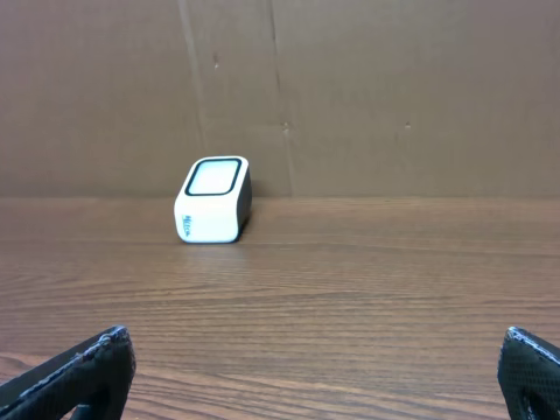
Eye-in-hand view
What depth would a depth sensor at the camera report for the point at (533, 106)? (in cm)
49.8
If you stretched a string from the point at (166, 345) straight to the point at (219, 243), how long would it be? (in cm)
19.0
Tell me the distance from the viewpoint to the point at (166, 345). (in cm)
37.0
How long would a straight line from the point at (533, 106) to the point at (247, 321) be? (in cm)
48.0
